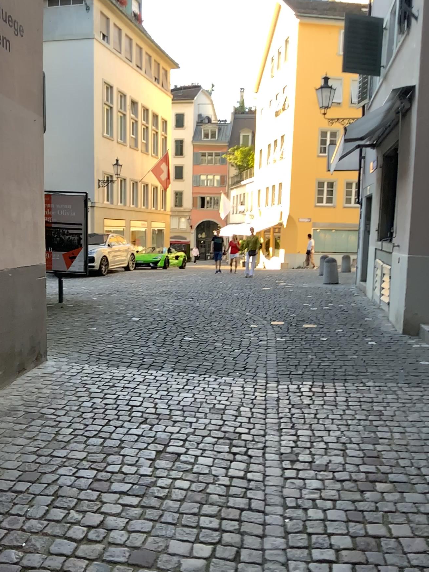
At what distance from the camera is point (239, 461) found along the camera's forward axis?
3.02m

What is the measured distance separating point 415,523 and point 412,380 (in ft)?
7.88

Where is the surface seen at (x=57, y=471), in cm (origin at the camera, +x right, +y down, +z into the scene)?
(-82, 97, 275)

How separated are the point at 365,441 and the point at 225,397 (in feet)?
4.01

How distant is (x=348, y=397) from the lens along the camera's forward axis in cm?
414

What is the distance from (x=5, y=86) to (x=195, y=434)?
284 cm

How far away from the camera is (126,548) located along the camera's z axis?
7.04ft

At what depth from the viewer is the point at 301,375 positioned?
4.78 metres

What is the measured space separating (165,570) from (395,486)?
1.32 meters

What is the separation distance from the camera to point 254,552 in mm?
2169

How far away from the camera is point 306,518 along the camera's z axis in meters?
2.43

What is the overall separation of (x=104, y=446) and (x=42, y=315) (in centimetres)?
204

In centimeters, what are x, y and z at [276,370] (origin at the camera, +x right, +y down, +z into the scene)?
(59, 80, 495)

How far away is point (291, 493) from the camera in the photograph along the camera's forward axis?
266 cm

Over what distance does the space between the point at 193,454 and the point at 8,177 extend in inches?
96.5

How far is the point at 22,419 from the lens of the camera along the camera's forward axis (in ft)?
11.3

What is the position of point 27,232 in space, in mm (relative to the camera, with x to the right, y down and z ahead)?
(-1506, -434, 4245)

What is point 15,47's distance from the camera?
4.00m
